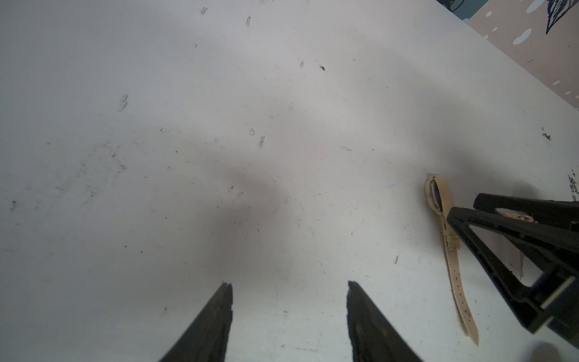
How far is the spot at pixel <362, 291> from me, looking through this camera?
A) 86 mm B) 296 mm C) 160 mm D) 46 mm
A) 86 mm
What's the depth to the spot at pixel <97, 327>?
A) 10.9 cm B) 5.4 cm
A) 10.9 cm
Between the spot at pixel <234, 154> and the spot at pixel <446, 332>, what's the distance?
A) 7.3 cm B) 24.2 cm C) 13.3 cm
B) 24.2 cm
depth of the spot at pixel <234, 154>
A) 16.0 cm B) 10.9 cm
A) 16.0 cm
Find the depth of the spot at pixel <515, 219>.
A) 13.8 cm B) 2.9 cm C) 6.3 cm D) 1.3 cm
A) 13.8 cm
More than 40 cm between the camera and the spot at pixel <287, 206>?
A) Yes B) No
B) No
